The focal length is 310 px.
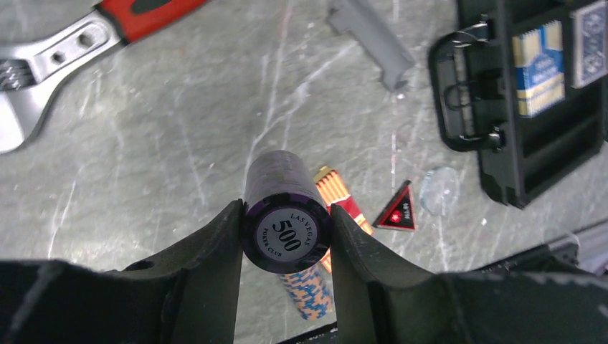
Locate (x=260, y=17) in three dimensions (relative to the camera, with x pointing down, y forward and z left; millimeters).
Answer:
(-135, 265, 37)

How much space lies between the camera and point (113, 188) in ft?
0.791

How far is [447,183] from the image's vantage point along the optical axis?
393 millimetres

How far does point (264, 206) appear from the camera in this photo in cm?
12.6

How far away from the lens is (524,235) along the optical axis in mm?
501

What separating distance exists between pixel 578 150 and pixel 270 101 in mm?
458

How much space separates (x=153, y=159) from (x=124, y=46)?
86mm

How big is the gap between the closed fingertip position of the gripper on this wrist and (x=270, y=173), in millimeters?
20

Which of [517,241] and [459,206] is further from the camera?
[517,241]

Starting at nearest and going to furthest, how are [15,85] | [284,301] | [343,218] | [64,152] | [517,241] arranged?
[343,218] → [15,85] → [64,152] → [284,301] → [517,241]

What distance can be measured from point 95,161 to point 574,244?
2.453ft

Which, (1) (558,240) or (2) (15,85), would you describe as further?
(1) (558,240)

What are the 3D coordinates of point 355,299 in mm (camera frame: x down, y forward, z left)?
(33, 82, -14)

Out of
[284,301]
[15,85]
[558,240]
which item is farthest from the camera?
[558,240]

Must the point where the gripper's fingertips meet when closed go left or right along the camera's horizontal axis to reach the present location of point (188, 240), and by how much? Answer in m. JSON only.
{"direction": "left", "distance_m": 0.030}

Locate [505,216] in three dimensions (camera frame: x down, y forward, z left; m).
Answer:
(0.066, 0.469, -0.310)

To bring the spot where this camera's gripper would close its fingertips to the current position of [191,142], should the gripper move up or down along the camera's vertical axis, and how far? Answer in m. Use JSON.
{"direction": "up", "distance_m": 0.044}

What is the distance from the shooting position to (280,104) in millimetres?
287

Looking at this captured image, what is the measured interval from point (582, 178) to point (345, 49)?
21.11 inches

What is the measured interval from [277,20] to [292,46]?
0.99 inches

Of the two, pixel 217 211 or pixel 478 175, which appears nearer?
pixel 217 211

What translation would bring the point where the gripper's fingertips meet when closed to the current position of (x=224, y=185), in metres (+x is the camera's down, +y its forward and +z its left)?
(-0.007, 0.129, 0.065)

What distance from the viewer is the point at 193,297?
0.073 m

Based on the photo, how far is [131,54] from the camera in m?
0.230

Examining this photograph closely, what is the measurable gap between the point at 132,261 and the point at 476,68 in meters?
0.409

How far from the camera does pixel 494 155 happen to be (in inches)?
15.17

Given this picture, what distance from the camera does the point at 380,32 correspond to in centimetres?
30.8
